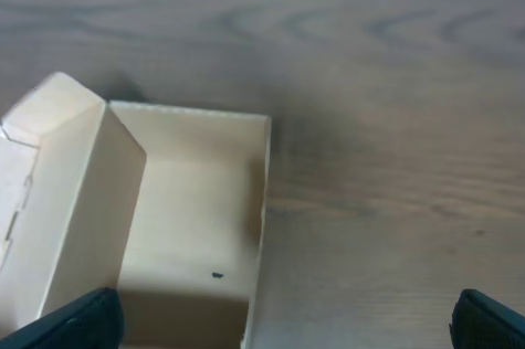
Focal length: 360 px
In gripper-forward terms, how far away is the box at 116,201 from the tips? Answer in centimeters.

21.1 cm

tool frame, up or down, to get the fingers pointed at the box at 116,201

down

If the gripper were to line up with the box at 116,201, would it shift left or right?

left

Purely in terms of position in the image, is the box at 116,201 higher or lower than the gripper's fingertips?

higher

